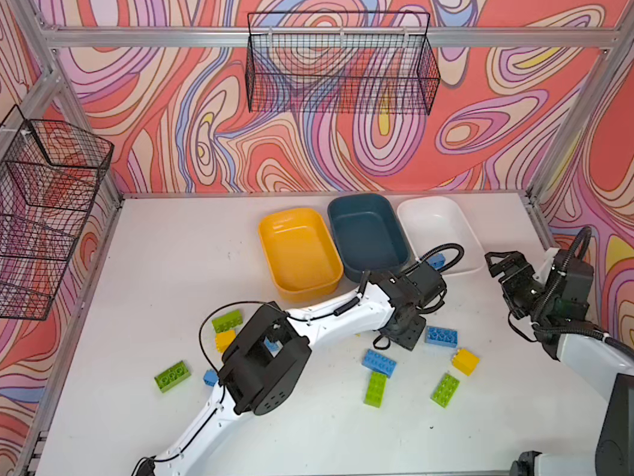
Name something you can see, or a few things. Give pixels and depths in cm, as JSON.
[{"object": "yellow lego", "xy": [464, 361], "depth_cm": 90.9}]
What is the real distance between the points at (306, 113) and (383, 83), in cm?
20.2
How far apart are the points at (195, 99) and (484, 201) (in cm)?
84.9
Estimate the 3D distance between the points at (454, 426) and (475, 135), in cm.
72.4
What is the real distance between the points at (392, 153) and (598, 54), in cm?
50.4
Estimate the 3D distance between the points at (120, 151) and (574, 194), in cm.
118.4
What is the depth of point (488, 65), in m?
1.014
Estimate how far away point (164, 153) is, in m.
1.179
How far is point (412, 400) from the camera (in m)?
0.869
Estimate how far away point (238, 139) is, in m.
1.153
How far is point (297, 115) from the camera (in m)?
1.107
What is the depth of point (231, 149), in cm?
117.4
